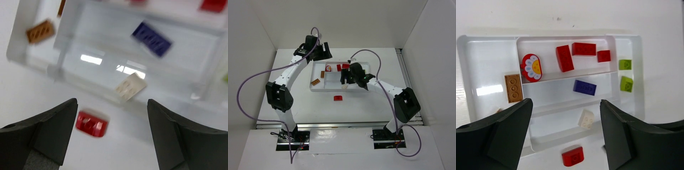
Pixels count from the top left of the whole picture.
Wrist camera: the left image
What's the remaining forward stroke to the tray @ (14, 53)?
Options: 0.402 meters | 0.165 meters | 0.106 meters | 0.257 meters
0.165 meters
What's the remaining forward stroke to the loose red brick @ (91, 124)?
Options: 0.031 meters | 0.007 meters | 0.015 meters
0.031 meters
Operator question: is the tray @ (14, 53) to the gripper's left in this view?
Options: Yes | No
Yes
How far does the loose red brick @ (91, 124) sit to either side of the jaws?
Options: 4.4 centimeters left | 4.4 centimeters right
4.4 centimeters left
